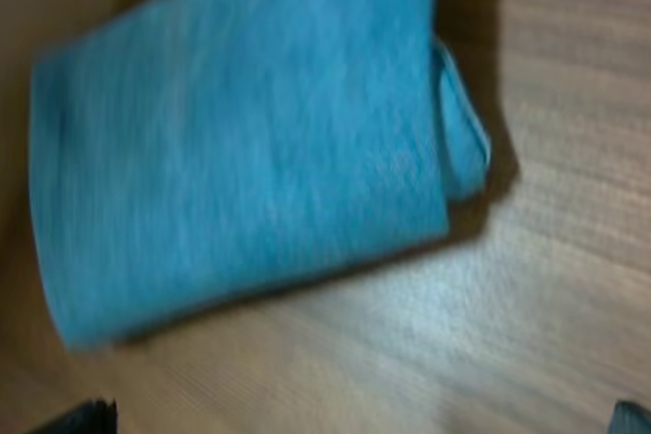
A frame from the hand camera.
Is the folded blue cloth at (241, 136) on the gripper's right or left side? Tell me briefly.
To reach the folded blue cloth at (241, 136), the hand has to go left.
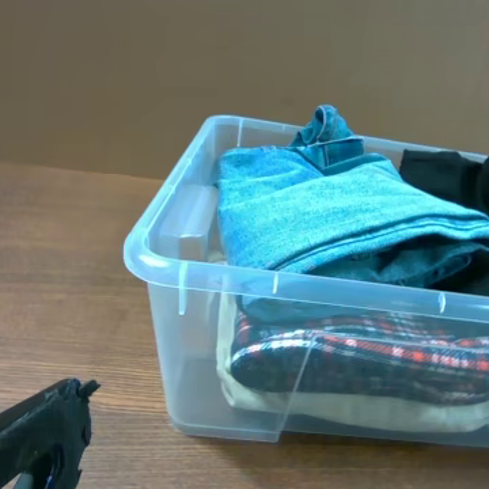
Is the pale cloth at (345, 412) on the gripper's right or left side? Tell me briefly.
To reach the pale cloth at (345, 412), the hand has to go right.
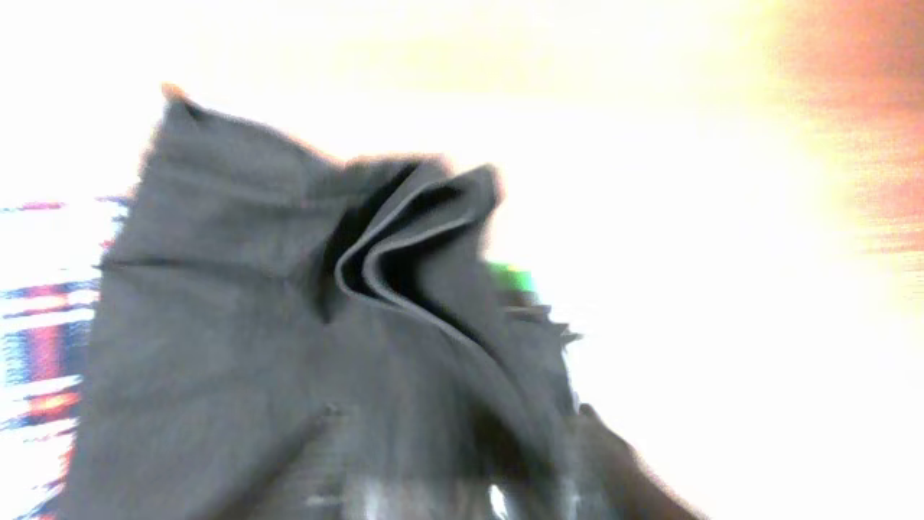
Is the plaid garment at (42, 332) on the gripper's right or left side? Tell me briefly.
To reach the plaid garment at (42, 332), the hand has to go left.
